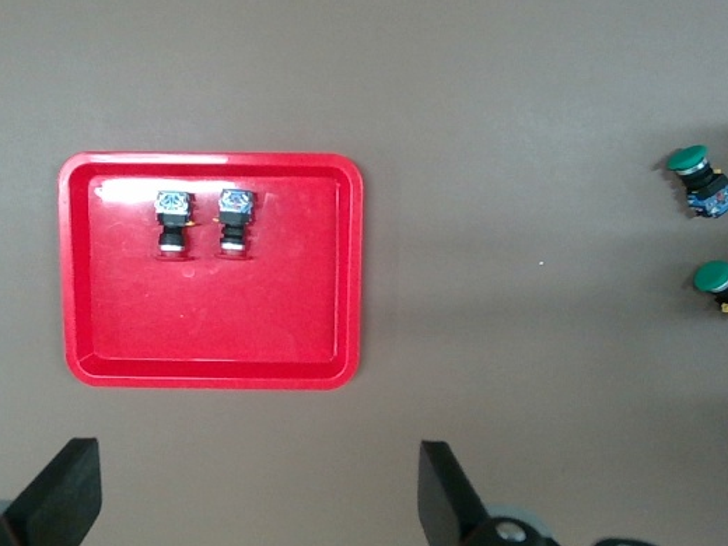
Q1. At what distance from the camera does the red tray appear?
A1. 63.6 centimeters

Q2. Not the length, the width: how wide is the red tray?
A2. 33.1 centimeters

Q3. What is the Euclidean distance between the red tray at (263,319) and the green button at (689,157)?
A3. 50.8 centimeters

